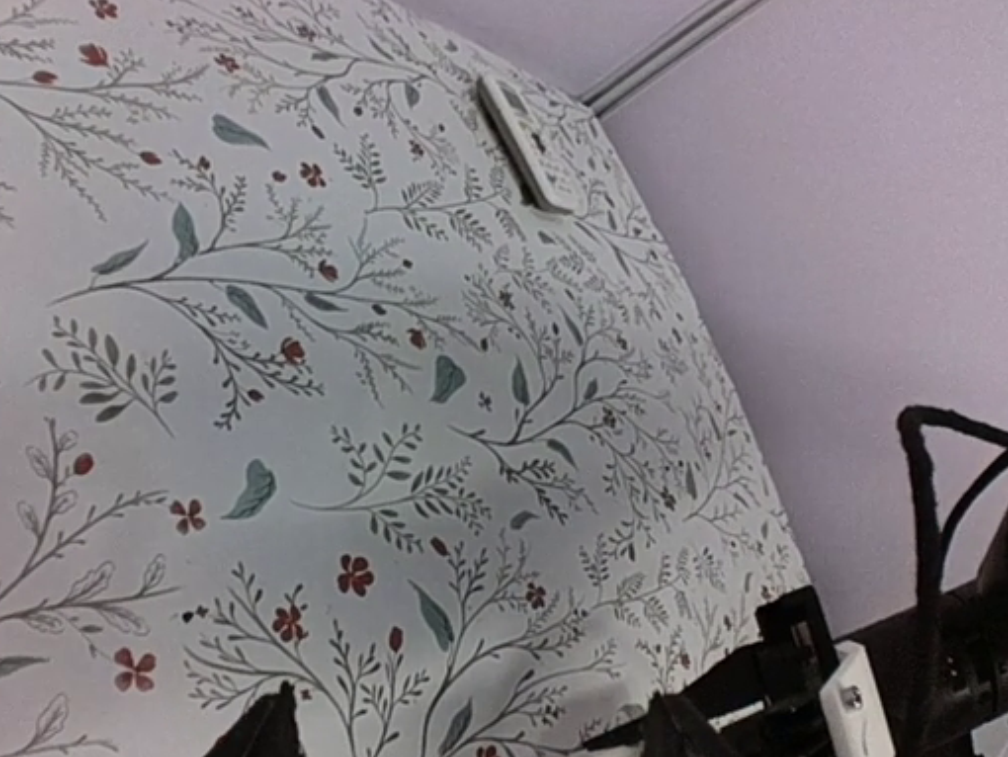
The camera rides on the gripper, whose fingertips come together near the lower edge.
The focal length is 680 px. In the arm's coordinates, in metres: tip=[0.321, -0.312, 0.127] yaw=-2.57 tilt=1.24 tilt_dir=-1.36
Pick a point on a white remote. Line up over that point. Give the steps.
White remote: at (552, 186)
Where the gripper would land: (168, 745)
Offset right in the picture ≈ 0.180 m
Offset up in the picture ≈ 0.399 m
Picture right, in the arm's axes = (cos(yaw), sin(yaw)) = (cos(-2.57), sin(-2.57)) = (-0.841, -0.541)
Picture up, in the arm's axes = (-sin(yaw), cos(yaw)) = (0.541, -0.841)
Move = offset right × picture right + offset up × picture up = 0.180 × (-0.841, -0.541) + 0.399 × (0.541, -0.841) = (0.064, -0.433) m
Goal = tip + move = (0.321, -0.312) + (0.064, -0.433) = (0.385, -0.745) m
Length of the move = √(0.064² + (-0.433)²) = 0.438 m
Lined up before the move (within 0.02 m)? 0.438 ≥ 0.02, so no
